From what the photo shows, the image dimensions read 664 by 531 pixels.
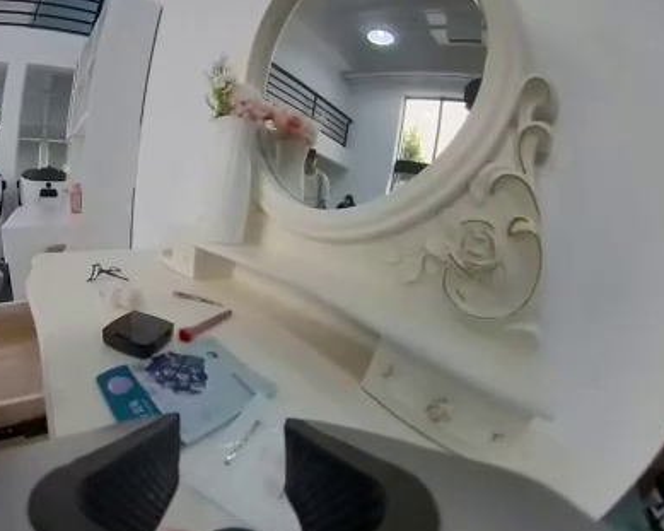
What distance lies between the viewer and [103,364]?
0.576 feet

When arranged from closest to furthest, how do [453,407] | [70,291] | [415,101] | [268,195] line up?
[453,407], [70,291], [268,195], [415,101]

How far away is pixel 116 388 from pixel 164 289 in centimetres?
26.8

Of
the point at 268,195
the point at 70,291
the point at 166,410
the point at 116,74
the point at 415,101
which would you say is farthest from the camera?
the point at 415,101

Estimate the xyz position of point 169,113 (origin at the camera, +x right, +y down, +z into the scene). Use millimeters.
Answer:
(-534, -579, 751)

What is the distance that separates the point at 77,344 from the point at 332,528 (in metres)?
0.31

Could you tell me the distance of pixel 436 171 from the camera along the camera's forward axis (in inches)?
14.02

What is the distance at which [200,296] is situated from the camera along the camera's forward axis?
1.343 feet

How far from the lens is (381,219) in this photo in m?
0.39

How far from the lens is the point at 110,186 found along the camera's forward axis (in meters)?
0.86

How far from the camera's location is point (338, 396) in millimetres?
269

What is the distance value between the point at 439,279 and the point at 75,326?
479 millimetres

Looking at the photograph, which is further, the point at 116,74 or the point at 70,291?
the point at 116,74

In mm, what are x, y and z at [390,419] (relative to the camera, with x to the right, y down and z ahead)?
(70, 159, 259)

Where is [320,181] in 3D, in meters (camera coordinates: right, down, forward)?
(-0.018, -0.157, 0.492)

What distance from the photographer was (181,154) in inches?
27.91

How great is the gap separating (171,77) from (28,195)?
80.44 inches

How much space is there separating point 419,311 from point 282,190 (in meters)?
0.32

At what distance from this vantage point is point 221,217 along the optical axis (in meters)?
0.44

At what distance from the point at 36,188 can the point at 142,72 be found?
5.690 feet

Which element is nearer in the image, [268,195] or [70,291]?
[70,291]

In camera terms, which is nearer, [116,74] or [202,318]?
[202,318]

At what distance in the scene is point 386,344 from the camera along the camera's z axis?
0.929 ft
